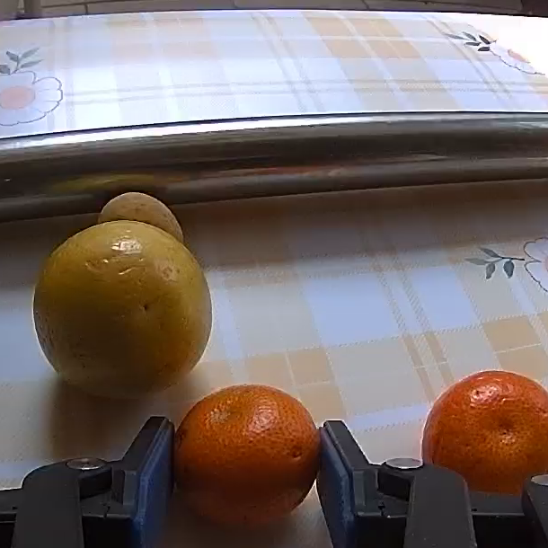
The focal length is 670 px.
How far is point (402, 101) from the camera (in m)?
0.290
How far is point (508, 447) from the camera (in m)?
0.150
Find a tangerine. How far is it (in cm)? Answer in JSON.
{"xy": [243, 452], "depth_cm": 13.6}
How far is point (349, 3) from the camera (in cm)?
138.1
